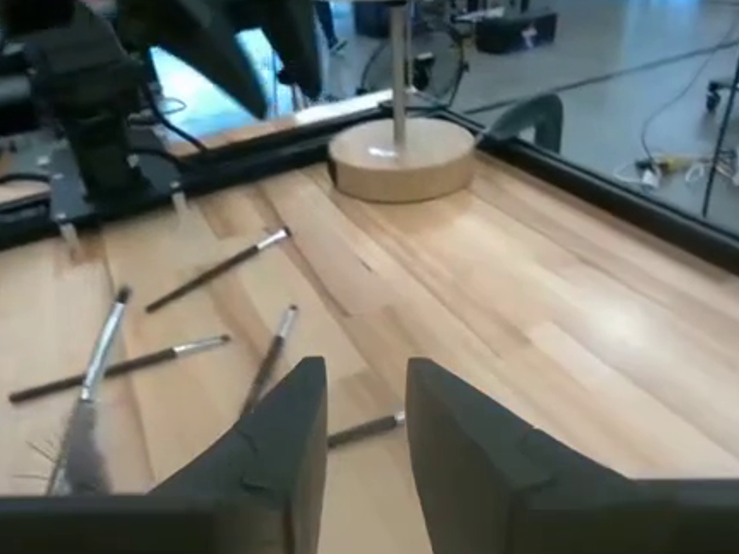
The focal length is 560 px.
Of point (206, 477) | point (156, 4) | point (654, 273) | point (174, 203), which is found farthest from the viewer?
point (174, 203)

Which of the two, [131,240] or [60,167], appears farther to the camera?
[60,167]

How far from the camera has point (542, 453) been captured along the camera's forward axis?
70 mm

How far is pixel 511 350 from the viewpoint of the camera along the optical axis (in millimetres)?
343

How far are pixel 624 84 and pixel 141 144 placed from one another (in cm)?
343.8

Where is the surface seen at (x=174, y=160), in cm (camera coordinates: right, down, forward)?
(-20.2, -12.0, 55.8)

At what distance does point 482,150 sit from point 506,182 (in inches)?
2.77

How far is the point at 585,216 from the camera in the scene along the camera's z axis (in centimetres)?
47.0

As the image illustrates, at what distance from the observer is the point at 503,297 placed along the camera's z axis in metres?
0.386

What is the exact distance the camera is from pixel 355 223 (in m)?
0.485

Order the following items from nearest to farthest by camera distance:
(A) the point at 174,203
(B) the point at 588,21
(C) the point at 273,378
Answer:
1. (C) the point at 273,378
2. (A) the point at 174,203
3. (B) the point at 588,21

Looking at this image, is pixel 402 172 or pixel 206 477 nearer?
pixel 206 477

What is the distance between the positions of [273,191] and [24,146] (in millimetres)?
432

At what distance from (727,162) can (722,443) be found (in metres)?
2.564

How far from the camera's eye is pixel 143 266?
1.465 ft

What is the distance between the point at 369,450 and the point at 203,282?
0.676ft

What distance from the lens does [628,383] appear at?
12.47 inches

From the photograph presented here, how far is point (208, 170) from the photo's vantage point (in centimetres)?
55.7

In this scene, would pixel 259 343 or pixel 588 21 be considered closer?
pixel 259 343

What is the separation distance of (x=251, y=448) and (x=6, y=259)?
1.686ft

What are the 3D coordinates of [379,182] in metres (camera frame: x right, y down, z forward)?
(0.008, -0.085, 0.505)

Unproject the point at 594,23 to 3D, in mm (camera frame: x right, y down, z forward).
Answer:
(1783, -2032, 4642)

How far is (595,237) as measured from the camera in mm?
444
